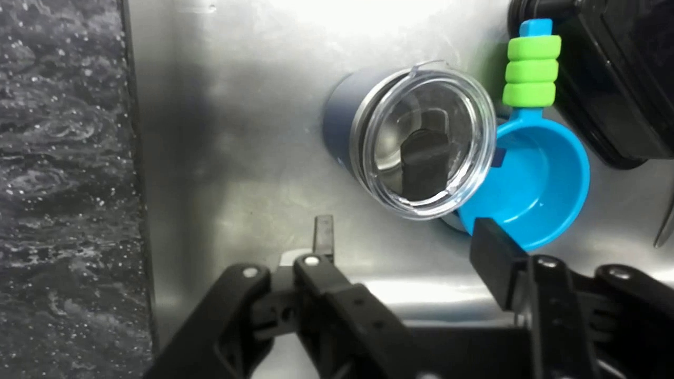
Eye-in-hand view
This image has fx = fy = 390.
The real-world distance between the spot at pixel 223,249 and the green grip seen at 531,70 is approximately 11.2 inches.
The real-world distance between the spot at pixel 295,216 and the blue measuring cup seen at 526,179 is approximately 8.7 inches.
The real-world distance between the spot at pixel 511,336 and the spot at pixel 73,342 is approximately 8.0 inches.
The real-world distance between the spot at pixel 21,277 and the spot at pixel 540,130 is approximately 13.9 inches.
